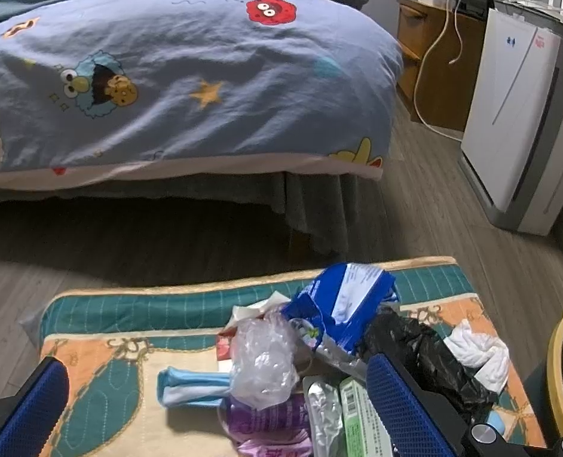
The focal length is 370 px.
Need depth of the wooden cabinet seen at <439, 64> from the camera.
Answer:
Maybe 123.6 centimeters.
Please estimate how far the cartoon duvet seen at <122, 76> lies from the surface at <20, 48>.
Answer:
About 26.9 centimeters apart.
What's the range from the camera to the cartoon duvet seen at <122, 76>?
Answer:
Estimated at 52.5 centimeters.
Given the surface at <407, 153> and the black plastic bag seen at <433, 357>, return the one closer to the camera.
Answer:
That would be the black plastic bag seen at <433, 357>.
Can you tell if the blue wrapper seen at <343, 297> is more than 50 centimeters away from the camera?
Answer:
No.
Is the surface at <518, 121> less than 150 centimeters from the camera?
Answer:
Yes.
